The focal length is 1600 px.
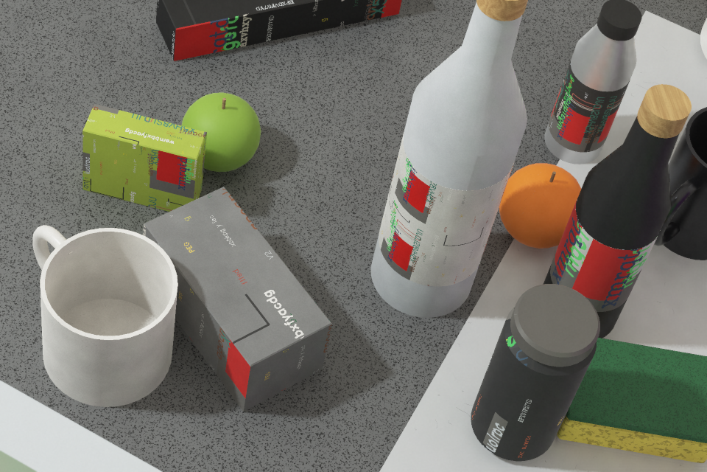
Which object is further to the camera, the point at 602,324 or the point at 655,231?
the point at 602,324

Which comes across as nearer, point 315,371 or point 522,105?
point 522,105

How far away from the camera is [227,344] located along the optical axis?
3.497 ft

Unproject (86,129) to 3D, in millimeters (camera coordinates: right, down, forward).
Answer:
(-189, -76, 1134)

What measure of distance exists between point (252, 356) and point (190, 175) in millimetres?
164

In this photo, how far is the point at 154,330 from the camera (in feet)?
3.381

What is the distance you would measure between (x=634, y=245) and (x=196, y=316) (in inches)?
11.84

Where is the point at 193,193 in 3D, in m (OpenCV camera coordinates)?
(-0.117, -0.031, 1.163)

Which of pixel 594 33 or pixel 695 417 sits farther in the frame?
pixel 594 33

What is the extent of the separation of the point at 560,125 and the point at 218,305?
1.092ft

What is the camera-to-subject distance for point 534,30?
1.352 metres

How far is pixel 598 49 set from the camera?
1.177m

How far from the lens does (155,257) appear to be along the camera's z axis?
107.1 centimetres

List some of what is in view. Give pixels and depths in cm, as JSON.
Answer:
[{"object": "bottle", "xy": [621, 209], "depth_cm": 104.8}]

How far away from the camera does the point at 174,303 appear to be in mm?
1046

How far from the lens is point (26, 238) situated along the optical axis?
1.156m

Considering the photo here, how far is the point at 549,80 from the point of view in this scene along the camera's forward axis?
1320 mm

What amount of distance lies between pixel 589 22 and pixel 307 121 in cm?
27.7
